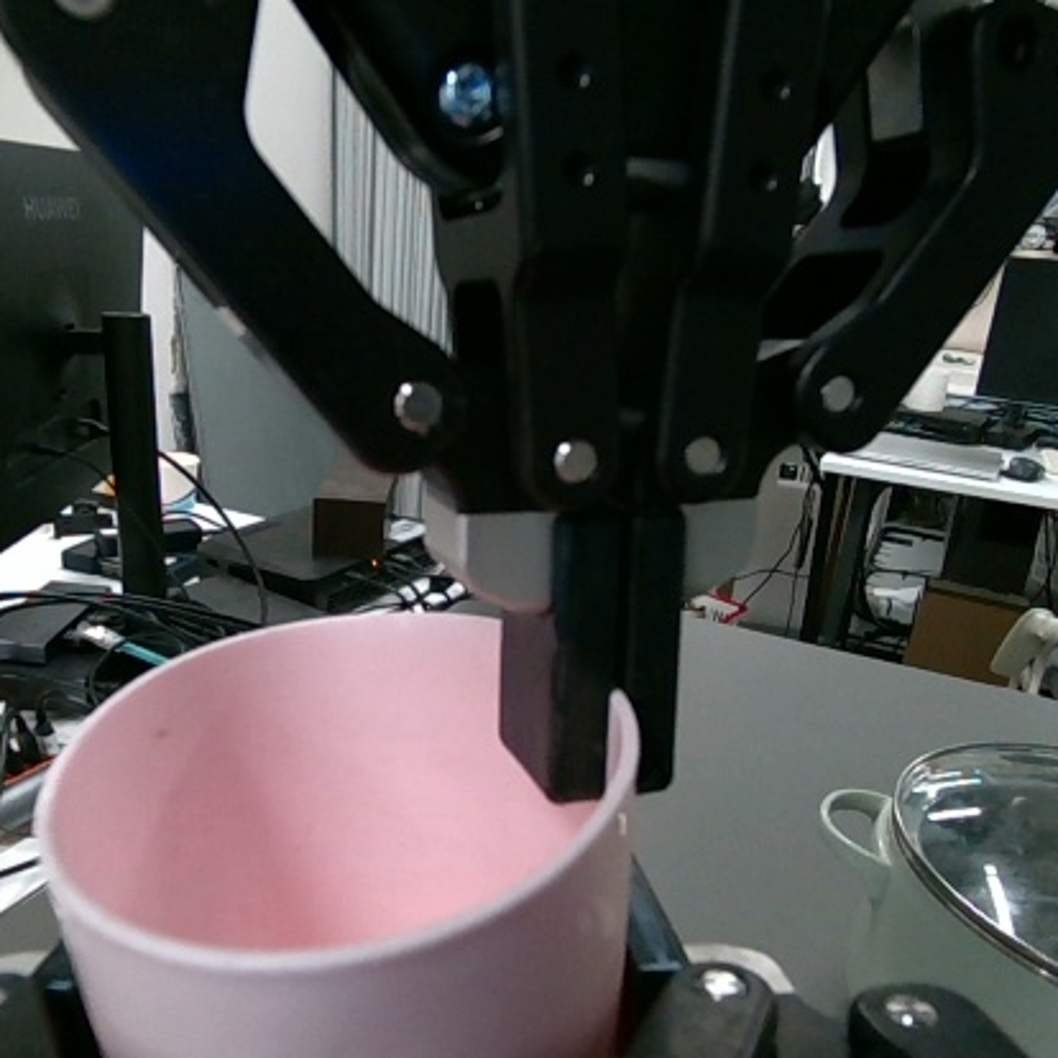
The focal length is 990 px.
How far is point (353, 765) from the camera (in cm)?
14.9
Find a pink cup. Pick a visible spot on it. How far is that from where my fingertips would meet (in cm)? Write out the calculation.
Where the fingertips would meet: at (388, 929), depth: about 16.4 cm
Pink cup: at (387, 1015), depth: about 8.8 cm
Ahead = object depth - fingertip depth = 8.8 - 16.4 = -7.6 cm
Right of the fingertips: about 0.5 cm
Down from the fingertips: about -2.1 cm
Distance = sqrt(ahead^2 + right^2 + down^2) = sqrt((-7.6)^2 + 0.5^2 + (-2.1)^2) = 7.9 cm
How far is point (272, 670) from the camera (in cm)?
14.4
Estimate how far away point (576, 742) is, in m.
0.122
